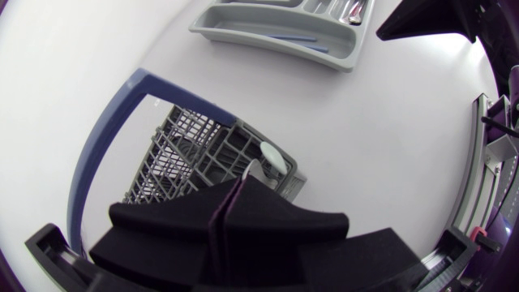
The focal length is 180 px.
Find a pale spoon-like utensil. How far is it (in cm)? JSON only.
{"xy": [272, 154], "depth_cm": 11.6}
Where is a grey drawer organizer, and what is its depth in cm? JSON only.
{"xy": [276, 40], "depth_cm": 26.0}
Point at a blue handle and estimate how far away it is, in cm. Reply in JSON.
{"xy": [96, 146], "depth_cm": 7.0}
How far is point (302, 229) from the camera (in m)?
0.04
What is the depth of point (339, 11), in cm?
26.8
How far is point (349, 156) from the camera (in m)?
0.21
